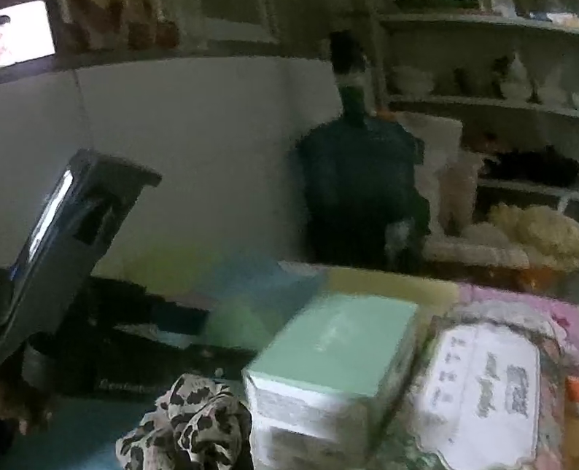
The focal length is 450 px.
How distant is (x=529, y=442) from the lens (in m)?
0.15

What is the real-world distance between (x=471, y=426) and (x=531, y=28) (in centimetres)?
197.5

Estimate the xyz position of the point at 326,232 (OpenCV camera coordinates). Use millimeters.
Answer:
(86, -7, 1060)

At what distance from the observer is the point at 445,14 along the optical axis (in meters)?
1.64

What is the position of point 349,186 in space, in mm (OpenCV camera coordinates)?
(133, -111, 993)

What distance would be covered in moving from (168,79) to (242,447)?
1.936 feet

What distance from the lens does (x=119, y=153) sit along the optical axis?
0.52 meters

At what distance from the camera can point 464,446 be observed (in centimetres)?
15.3

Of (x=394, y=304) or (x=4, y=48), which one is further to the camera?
(x=4, y=48)

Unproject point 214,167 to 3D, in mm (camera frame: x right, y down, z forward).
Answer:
(-118, -110, 718)

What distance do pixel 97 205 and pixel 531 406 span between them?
0.20 metres

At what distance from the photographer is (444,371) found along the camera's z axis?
0.20 meters

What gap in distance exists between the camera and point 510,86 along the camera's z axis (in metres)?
1.65

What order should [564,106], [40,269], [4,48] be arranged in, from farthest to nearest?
[564,106] > [4,48] > [40,269]

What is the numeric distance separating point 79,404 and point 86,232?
0.18 metres

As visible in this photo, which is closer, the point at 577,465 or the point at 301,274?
the point at 577,465

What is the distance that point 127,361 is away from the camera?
185 millimetres

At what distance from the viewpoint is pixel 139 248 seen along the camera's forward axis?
55.2 centimetres

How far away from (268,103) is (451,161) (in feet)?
2.09

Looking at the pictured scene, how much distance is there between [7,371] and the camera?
169mm

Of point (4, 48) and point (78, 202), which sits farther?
point (4, 48)

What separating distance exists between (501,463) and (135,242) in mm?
493

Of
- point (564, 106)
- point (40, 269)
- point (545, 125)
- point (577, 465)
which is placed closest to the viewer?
point (40, 269)
